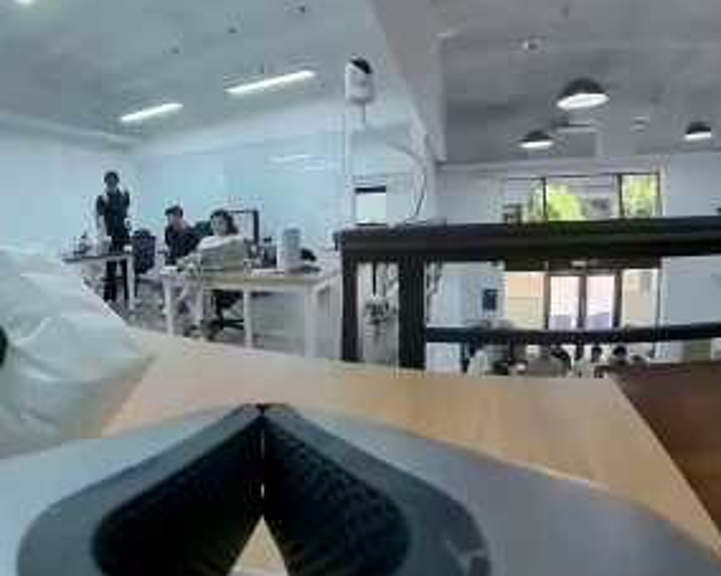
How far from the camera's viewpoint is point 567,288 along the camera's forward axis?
264.13 inches

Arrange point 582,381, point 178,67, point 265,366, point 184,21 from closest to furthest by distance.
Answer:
point 582,381 → point 265,366 → point 184,21 → point 178,67

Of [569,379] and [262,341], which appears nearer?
[569,379]

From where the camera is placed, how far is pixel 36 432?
13.6 centimetres

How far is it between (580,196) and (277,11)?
5200mm

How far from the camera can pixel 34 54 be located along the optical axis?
132.70 inches

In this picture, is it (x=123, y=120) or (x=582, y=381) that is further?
(x=123, y=120)

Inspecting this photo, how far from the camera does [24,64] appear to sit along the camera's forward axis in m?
3.525

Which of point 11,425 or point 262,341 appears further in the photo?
point 262,341

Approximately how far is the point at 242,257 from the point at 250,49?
410.7 cm

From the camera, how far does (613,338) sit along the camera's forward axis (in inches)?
33.30

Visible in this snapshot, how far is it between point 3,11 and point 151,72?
8.111 feet

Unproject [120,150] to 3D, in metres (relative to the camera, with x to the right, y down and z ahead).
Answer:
(-3.979, -2.260, 5.347)

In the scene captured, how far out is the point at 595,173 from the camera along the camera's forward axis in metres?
5.545

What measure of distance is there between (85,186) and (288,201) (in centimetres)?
341.9

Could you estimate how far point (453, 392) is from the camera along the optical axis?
664mm

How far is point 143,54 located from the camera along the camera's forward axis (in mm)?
4145

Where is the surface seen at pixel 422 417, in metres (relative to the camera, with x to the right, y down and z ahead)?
(0.095, 0.191, 0.581)

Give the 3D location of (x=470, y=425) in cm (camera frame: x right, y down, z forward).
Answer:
(16.0, 19.5, 55.7)

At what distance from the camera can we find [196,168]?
5.192 meters

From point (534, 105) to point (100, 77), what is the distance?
22.679 ft

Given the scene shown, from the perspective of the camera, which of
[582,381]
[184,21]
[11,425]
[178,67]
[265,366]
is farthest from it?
[178,67]

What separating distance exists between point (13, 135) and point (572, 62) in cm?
812.4
